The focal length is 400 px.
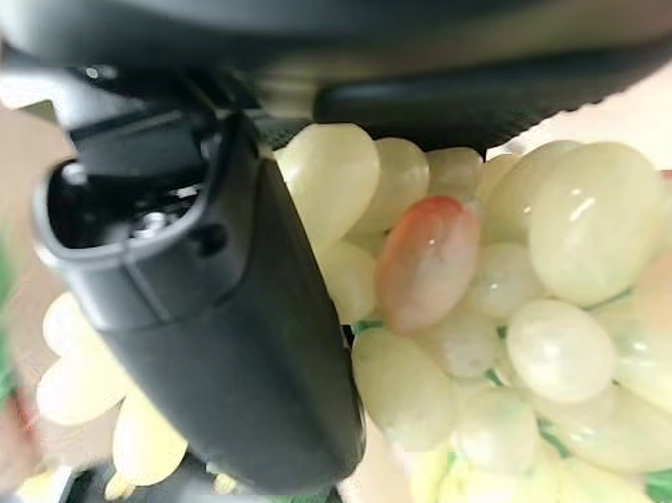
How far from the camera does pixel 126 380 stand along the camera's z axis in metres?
0.101

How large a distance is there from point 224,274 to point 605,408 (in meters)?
0.086

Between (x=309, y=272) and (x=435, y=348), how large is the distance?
0.040 meters

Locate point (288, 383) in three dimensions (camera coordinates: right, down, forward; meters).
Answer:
(-0.008, 0.022, 0.066)

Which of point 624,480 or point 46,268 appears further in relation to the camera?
point 46,268

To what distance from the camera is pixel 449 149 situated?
3.64 inches

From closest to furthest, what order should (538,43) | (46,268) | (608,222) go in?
(538,43)
(608,222)
(46,268)

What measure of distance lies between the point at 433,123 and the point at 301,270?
3.5cm

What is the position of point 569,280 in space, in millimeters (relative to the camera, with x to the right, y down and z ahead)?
(45, 6, 78)

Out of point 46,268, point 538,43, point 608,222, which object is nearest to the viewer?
point 538,43

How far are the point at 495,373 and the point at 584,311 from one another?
23 mm

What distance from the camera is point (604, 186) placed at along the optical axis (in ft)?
0.244

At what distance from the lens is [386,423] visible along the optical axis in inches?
3.37

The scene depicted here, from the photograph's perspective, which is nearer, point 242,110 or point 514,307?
point 242,110

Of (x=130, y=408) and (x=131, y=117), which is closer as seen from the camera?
(x=131, y=117)

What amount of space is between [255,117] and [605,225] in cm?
6.5

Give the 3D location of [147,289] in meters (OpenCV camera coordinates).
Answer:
(-0.024, 0.005, 0.051)

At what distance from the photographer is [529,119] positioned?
69 millimetres

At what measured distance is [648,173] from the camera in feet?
0.245

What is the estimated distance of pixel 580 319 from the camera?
8.0 centimetres

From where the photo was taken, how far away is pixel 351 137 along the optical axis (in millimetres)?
74

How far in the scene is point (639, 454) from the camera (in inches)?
3.43
